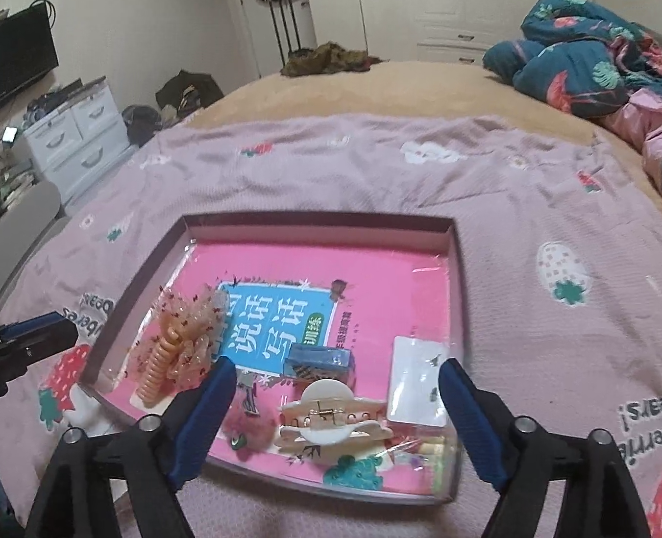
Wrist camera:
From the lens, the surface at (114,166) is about 117 centimeters away.
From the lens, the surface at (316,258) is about 29 centimeters away.
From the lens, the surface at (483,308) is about 22 centimeters away.
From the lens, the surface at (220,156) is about 49 centimeters away.
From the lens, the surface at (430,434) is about 16 centimeters away.
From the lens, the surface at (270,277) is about 28 centimeters away.
